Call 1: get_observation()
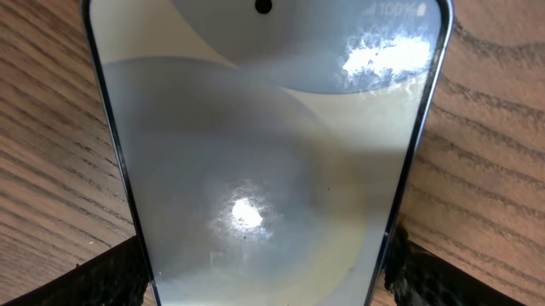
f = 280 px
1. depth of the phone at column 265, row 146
0.075 m
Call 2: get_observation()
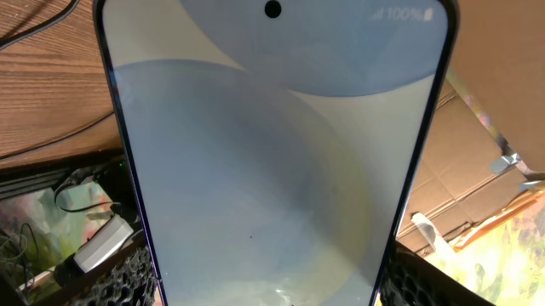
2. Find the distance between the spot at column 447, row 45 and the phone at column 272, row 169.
0.051 m
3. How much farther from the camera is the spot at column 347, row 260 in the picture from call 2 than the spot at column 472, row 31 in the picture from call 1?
0.025 m
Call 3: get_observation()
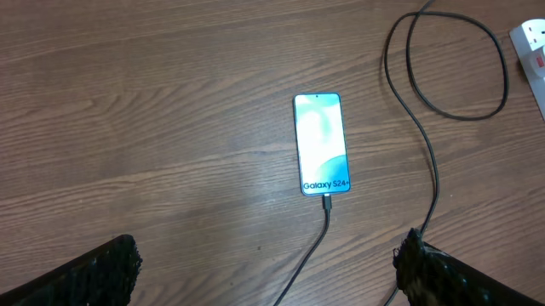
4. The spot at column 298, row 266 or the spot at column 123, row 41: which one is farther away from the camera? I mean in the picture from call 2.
the spot at column 298, row 266
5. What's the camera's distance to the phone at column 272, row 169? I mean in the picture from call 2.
0.077 m
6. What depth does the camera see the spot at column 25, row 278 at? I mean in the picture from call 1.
0.105 m
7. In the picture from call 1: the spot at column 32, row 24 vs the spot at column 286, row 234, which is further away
the spot at column 286, row 234
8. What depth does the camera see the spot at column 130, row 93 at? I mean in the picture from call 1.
0.070 m
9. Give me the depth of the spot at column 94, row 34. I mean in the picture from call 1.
0.064 m
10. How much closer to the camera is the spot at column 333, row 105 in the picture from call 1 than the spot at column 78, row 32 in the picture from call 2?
0.190 m
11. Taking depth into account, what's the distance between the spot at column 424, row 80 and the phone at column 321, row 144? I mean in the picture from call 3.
0.221 m
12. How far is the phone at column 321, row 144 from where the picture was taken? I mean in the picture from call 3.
0.426 m
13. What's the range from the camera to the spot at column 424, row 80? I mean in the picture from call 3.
0.471 m
